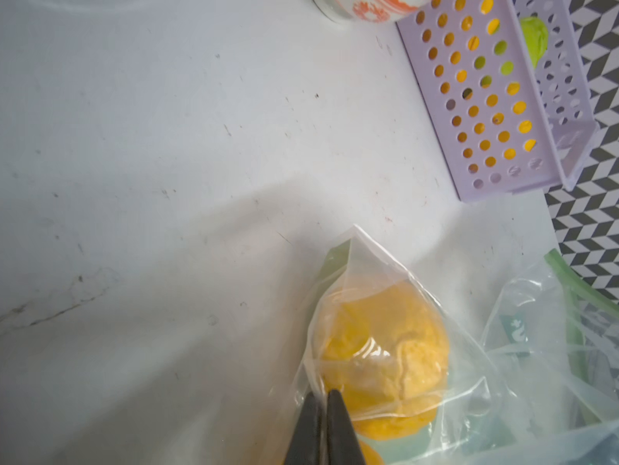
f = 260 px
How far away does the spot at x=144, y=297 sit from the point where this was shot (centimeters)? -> About 10.2 centimeters.
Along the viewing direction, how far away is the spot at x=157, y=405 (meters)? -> Roughly 0.099 meters.
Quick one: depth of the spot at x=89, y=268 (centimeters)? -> That's 9.5 centimeters.
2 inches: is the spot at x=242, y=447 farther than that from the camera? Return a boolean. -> true
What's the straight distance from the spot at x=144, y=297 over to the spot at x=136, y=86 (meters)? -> approx 0.084 meters
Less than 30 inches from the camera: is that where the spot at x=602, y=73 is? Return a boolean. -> true
